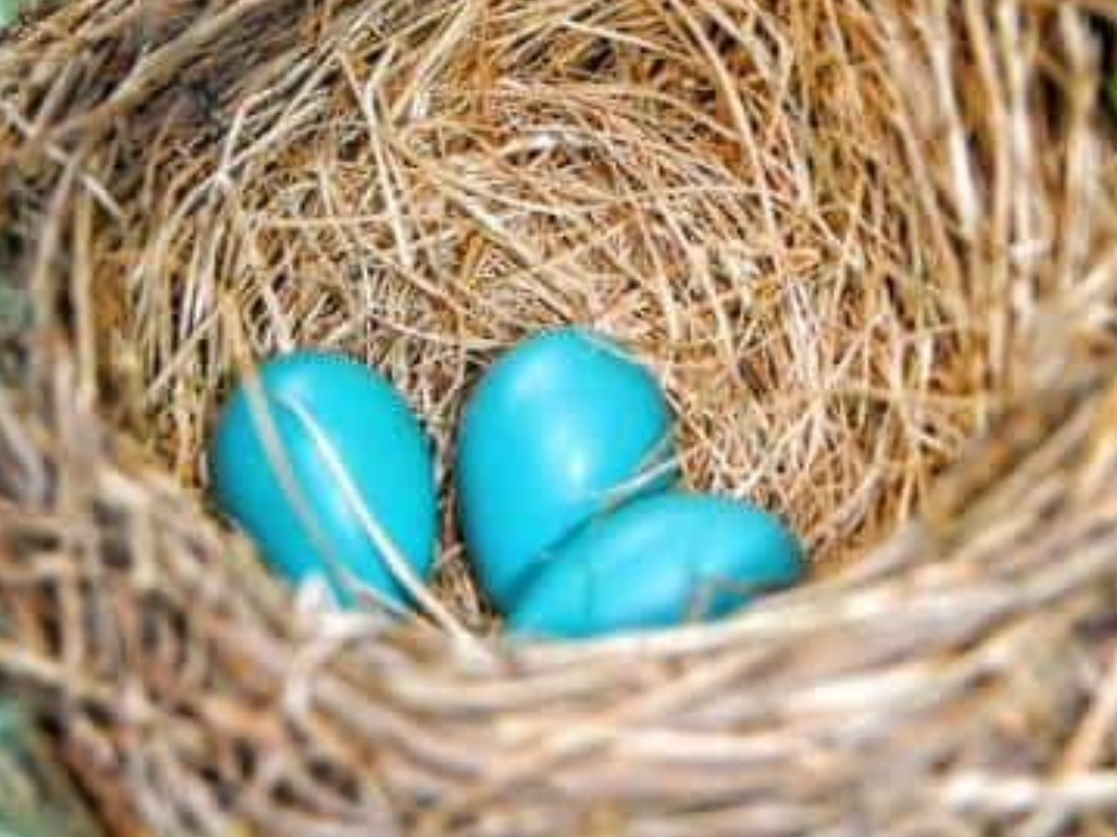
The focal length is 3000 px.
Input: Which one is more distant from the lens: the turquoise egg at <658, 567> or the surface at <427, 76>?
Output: The surface at <427, 76> is further.
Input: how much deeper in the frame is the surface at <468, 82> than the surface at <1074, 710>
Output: About 9.4 centimetres.
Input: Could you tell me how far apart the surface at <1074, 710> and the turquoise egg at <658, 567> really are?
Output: Straight line: 5.3 centimetres.
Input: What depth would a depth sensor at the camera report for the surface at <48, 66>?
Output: Somewhere near 29.4 centimetres.
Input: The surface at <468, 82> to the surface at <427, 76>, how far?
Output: roughly 0.6 centimetres
